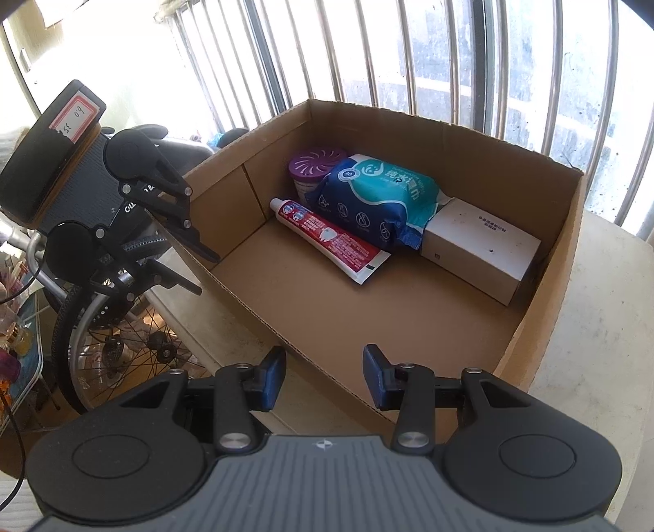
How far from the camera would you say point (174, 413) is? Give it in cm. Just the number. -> 6.3
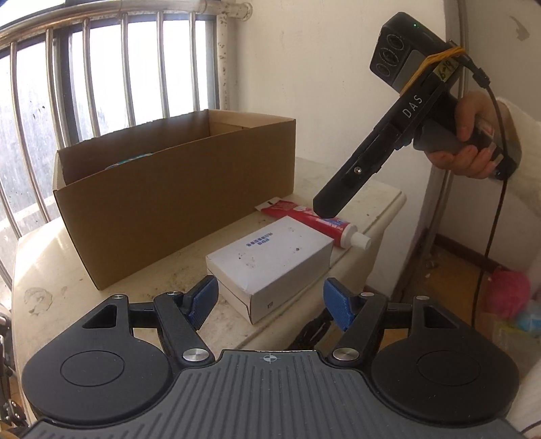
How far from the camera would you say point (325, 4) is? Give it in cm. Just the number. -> 56.5
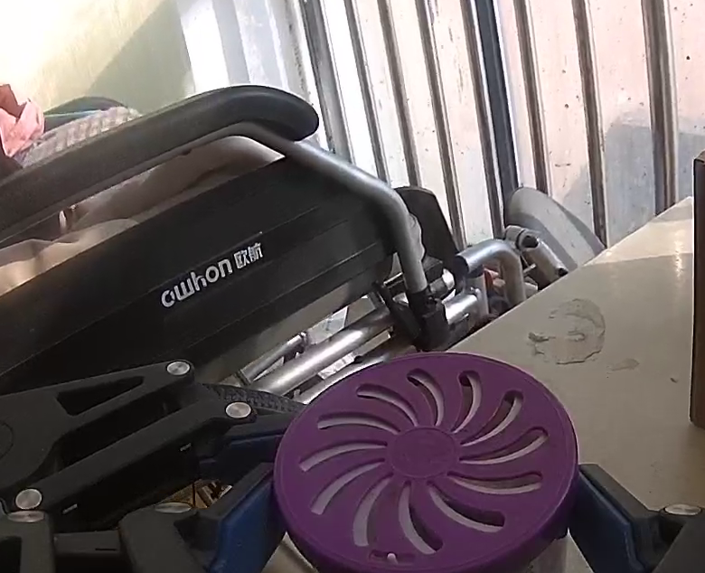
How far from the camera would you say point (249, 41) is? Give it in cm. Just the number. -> 158.6
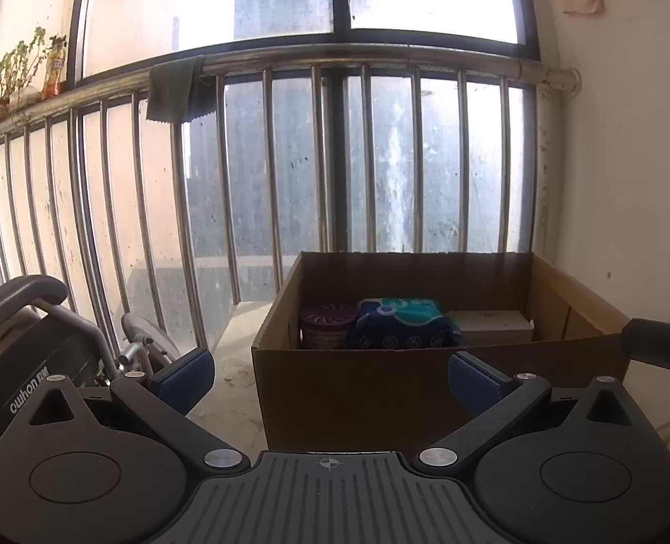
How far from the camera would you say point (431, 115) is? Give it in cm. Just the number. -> 89.3
